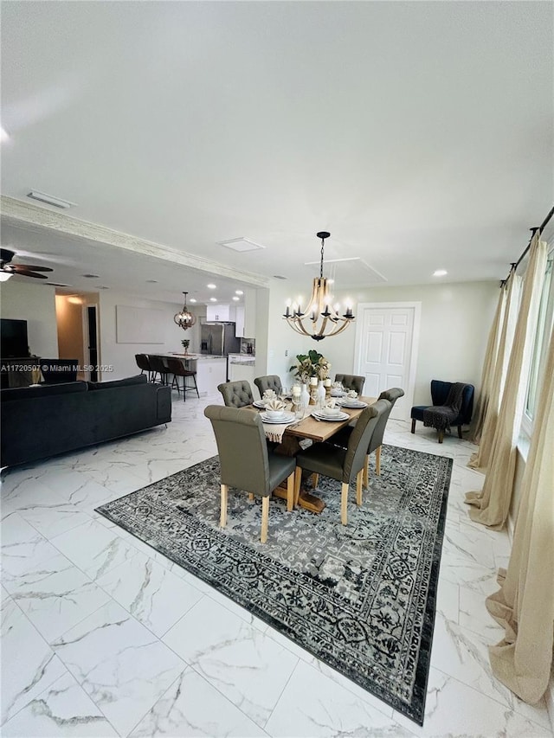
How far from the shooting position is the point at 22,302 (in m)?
6.61

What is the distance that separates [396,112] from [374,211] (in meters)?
1.09

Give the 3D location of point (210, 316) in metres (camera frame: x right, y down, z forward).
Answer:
(-2.09, -1.66, 9.57)

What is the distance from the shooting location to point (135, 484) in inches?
120

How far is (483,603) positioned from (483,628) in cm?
19

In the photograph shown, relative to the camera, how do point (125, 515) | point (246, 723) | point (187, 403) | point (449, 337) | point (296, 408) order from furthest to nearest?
point (187, 403) > point (449, 337) > point (296, 408) > point (125, 515) > point (246, 723)

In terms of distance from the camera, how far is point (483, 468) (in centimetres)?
357

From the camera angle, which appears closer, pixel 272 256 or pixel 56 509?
pixel 56 509

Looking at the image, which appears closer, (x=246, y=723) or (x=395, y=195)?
(x=246, y=723)

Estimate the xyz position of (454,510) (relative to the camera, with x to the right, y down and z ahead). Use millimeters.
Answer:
(1643, 1303, 2807)

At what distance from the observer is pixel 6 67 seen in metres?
1.16

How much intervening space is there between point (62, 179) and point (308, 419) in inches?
103

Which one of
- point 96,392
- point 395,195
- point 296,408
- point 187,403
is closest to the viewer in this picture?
point 395,195

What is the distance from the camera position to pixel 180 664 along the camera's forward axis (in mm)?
1437

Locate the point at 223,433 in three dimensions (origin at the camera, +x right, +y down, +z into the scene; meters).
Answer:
(-0.39, 0.48, 2.25)

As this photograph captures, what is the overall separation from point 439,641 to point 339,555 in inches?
28.3

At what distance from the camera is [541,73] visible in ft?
3.57

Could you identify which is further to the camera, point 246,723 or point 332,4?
point 246,723

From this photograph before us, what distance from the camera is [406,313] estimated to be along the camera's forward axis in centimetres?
564

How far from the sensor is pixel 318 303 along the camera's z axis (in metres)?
3.04

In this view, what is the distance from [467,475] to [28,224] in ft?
16.5

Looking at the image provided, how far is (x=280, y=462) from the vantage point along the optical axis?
2.50 m

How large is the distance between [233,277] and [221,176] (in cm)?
273
